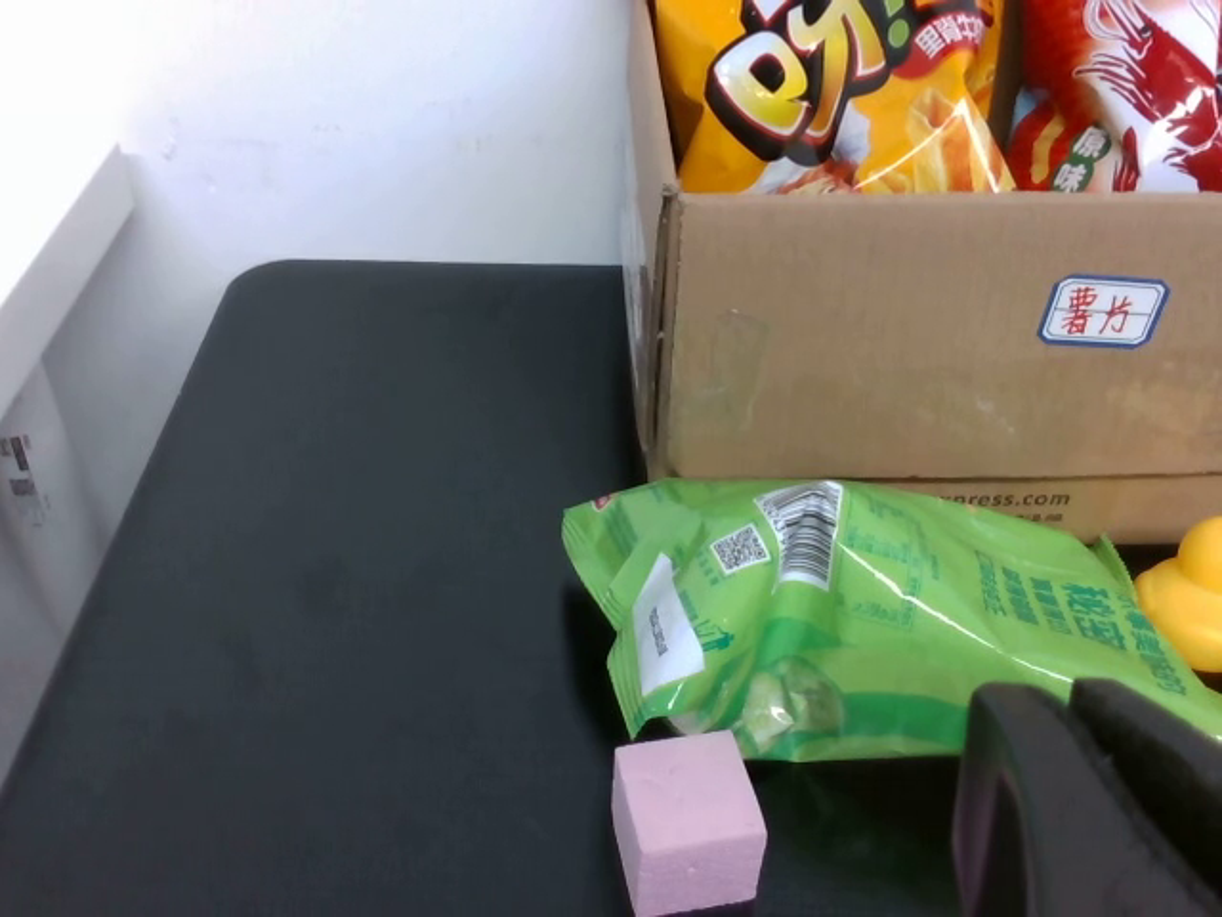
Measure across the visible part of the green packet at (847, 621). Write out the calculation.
True span ~ 16.9 cm
Opposite edges: (608, 618), (1151, 625)
Span in pixels = sqrt((1151 - 608)**2 + (625 - 618)**2) = 543 px
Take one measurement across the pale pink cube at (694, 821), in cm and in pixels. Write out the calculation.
True span ~ 4.2 cm
Opposite edges: (617, 835), (759, 811)
Span in pixels = sqrt((759 - 617)**2 + (835 - 811)**2) = 144 px
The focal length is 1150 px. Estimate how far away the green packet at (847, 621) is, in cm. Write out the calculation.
Distance = focal length * true span / span in pixels = 1150 * 16.9 / 543 = 35.8 cm
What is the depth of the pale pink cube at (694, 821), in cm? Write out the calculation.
Distance = focal length * true span / span in pixels = 1150 * 4.2 / 144 = 33.5 cm
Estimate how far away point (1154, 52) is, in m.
0.463
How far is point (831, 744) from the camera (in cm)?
37.0
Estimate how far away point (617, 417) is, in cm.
52.3
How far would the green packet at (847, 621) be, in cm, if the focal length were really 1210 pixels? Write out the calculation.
Distance = focal length * true span / span in pixels = 1210 * 16.9 / 543 = 37.7 cm
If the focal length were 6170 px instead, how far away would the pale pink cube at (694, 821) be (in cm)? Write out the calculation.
Distance = focal length * true span / span in pixels = 6170 * 4.2 / 144 = 180.0 cm
